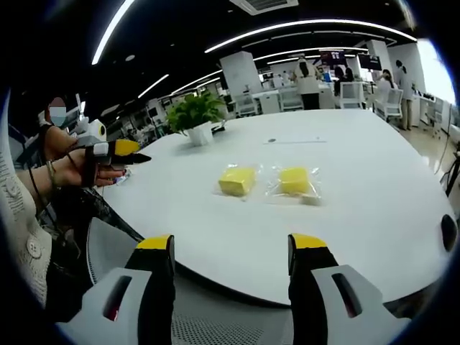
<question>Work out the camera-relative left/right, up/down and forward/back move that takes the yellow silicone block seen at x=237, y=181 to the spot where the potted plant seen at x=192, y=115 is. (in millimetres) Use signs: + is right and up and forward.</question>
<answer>-228, 329, 370</answer>
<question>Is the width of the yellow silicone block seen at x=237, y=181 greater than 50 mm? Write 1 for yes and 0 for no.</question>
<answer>1</answer>
